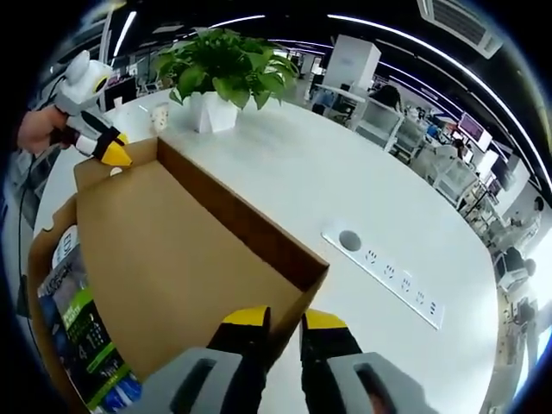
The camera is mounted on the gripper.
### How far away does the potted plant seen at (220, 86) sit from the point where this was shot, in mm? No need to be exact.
275 mm.

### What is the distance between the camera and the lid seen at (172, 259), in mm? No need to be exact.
135 mm.

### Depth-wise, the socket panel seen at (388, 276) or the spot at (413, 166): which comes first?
The socket panel seen at (388, 276).

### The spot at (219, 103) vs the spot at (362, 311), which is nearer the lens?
The spot at (362, 311).

